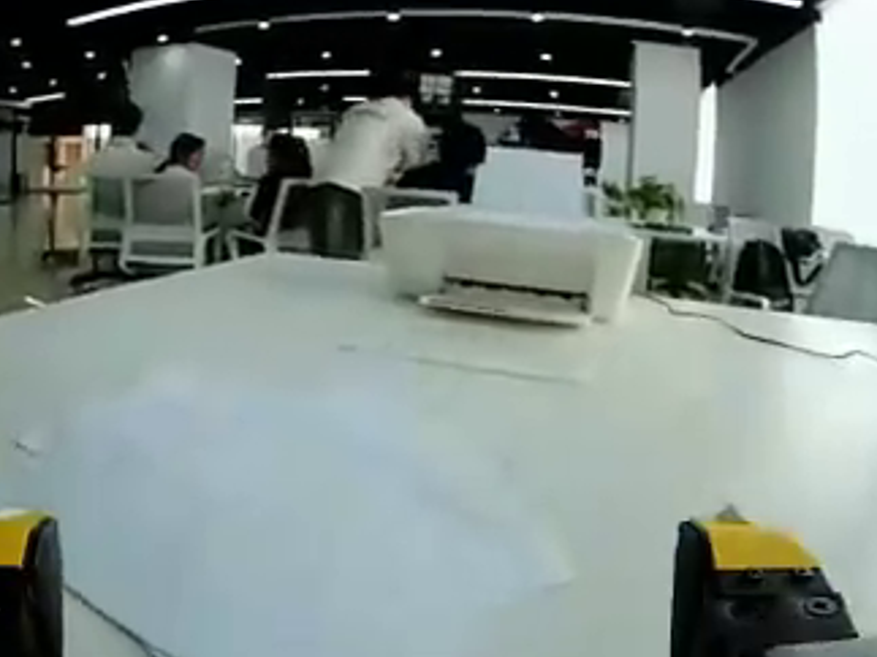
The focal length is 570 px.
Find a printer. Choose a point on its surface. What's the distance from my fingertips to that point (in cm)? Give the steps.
Where the fingertips would meet: at (412, 502), depth: about 12.8 cm
Printer: at (457, 259), depth: about 93.5 cm
Forward = object depth - fingertip depth = 93.5 - 12.8 = 80.7 cm
Right of the fingertips: about 14.1 cm
Down from the fingertips: about -7.2 cm
Distance = sqrt(forward^2 + right^2 + down^2) = sqrt(80.7^2 + 14.1^2 + (-7.2)^2) = 82.2 cm
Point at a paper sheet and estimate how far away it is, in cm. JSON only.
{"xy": [319, 547], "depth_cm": 29.9}
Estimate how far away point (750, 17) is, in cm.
415.2
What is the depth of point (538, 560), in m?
0.289
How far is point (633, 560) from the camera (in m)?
0.281
